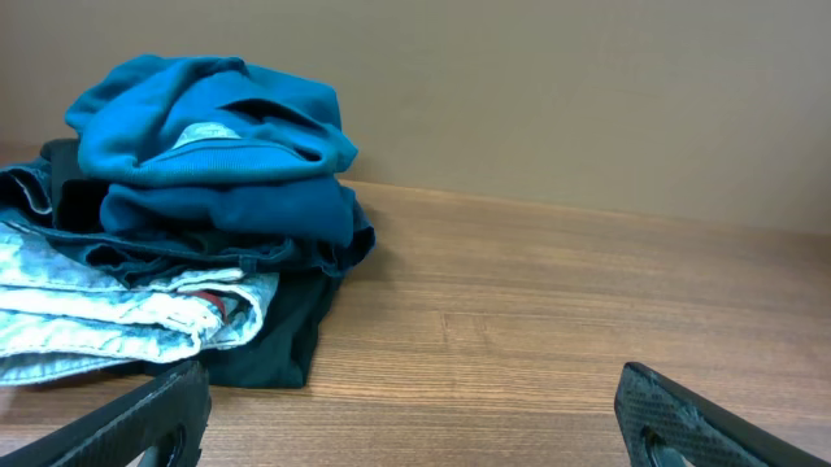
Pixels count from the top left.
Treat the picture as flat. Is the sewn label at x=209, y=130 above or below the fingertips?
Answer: Above.
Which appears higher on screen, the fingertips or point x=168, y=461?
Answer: The fingertips.
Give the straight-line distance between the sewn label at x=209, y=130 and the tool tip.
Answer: 257 millimeters.
